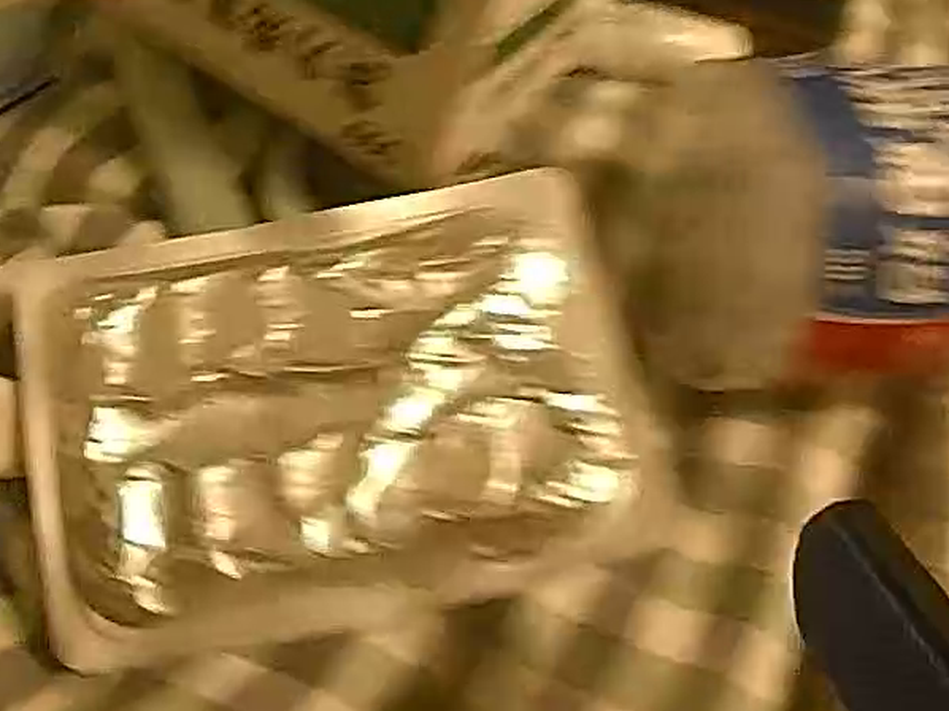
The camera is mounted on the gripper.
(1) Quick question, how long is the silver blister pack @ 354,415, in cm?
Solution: 9.7
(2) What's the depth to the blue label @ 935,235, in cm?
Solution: 14.4
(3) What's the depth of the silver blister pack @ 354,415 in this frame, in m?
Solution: 0.145
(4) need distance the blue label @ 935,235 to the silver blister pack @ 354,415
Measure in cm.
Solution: 9.9
